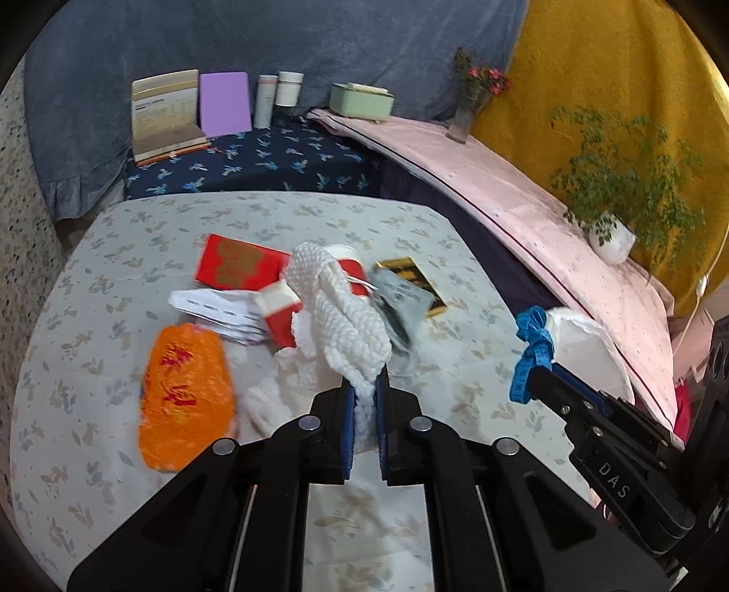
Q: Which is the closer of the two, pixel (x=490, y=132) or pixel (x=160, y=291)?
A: Pixel (x=160, y=291)
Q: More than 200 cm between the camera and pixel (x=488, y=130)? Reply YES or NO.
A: NO
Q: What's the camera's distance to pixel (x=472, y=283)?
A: 40 cm
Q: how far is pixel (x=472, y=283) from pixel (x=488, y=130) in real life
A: 106 cm
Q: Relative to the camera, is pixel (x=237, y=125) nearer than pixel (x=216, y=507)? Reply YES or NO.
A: NO
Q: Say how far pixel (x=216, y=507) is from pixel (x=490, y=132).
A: 141 cm
